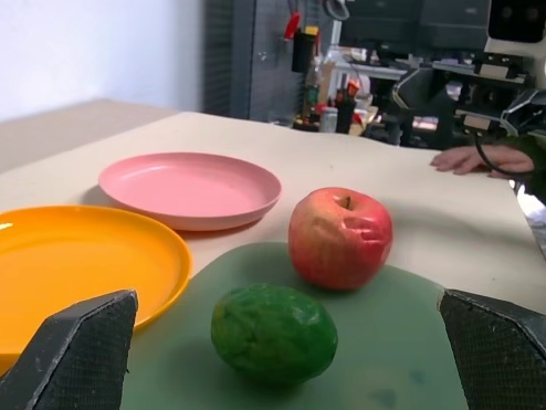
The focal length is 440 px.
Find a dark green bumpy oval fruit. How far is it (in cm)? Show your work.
Position in the image: (274, 334)
Opposite edges: (211, 334), (336, 334)
Apparent span = 336 − 211 = 125 px
Physical span ≈ 6.4 cm
Distance from the camera = focal length × physical span / apparent span = 440 × 6.4 / 125 = 22.5 cm
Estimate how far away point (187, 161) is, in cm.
55.2
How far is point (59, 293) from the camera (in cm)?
30.1
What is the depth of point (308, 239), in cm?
30.1
